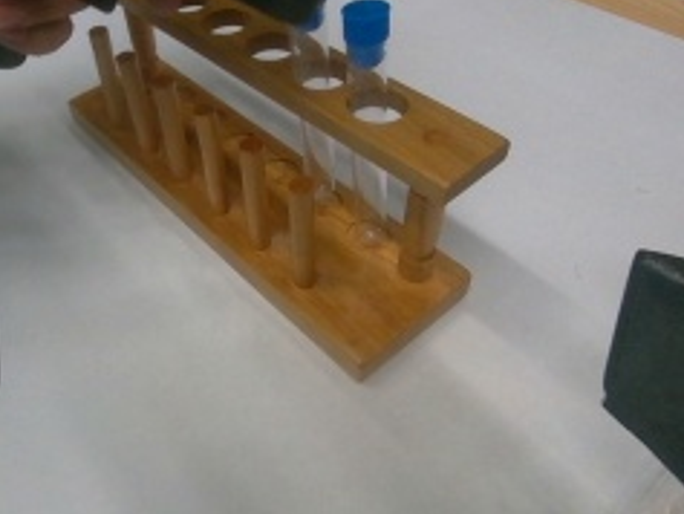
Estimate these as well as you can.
**Question:** please estimate depth for the wooden rack near x=373, y=310
1) 26.3 centimetres
2) 15.6 centimetres
**Answer:** 1) 26.3 centimetres

**Question:** Determine the distance from the wooden rack near x=373, y=310 to point x=298, y=50.
1) 10.8 centimetres
2) 6.1 centimetres
3) 3.5 centimetres
4) 18.9 centimetres
**Answer:** 1) 10.8 centimetres

**Question:** please estimate depth for point x=304, y=105
1) 46.0 centimetres
2) 24.0 centimetres
**Answer:** 2) 24.0 centimetres

